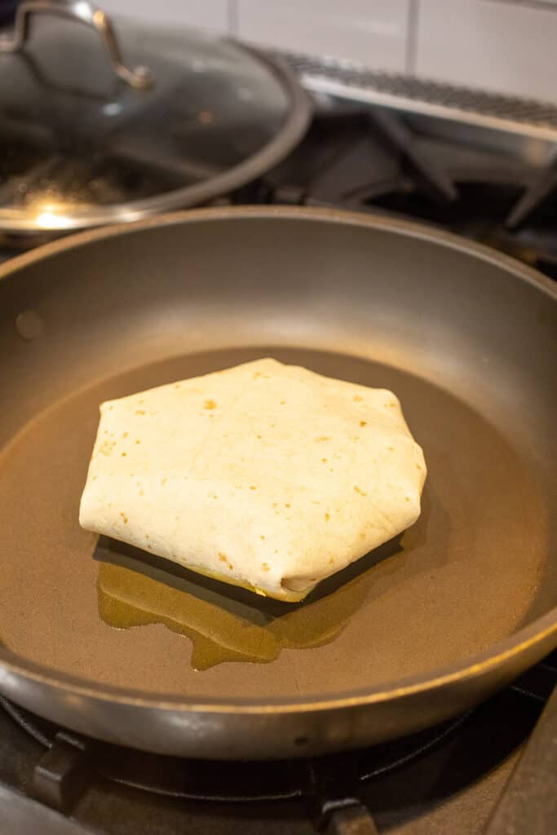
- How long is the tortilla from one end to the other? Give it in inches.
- About 5.9 inches
